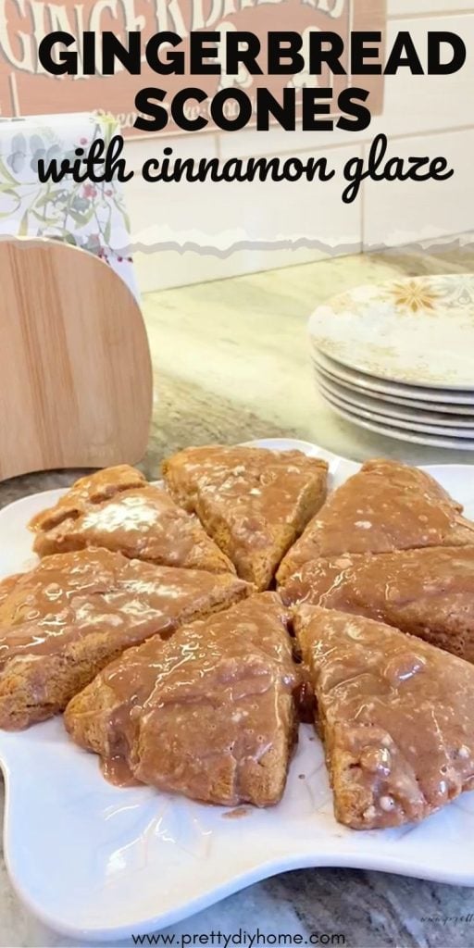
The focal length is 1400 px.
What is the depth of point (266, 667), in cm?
53.6
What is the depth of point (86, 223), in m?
0.674
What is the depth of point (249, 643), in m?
0.546
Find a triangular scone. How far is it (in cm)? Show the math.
Position in the image: (199, 708)
Edge pixels: (81, 746), (296, 672)
Apparent size = √((296 - 81)² + (746 - 672)²) = 227 px
Real size ≈ 8.5 cm
Depth = focal length × real size / apparent size = 1400 × 8.5 / 227 = 52.4 cm
